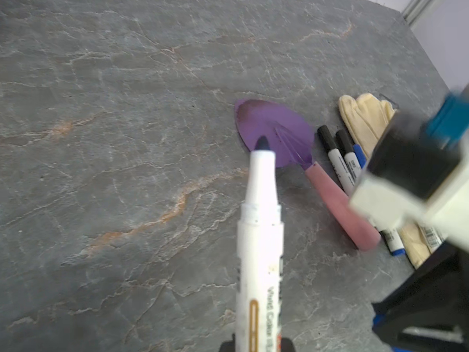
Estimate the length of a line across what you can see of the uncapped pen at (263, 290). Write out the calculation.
Real size ≈ 1.2 cm
Edge pixels: (238, 290), (280, 291)
Size in pixels = √((280 − 238)² + (291 − 290)²) = 42 px
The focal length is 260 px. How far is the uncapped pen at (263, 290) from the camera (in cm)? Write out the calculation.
Depth = focal length × real size / size in pixels = 260 × 1.2 / 42 = 7.4 cm
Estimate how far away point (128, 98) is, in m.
0.257
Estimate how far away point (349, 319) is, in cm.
24.8
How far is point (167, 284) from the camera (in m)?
0.202
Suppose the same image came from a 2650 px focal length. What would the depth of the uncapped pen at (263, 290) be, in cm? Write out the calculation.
Depth = focal length × real size / size in pixels = 2650 × 1.2 / 42 = 75.7 cm
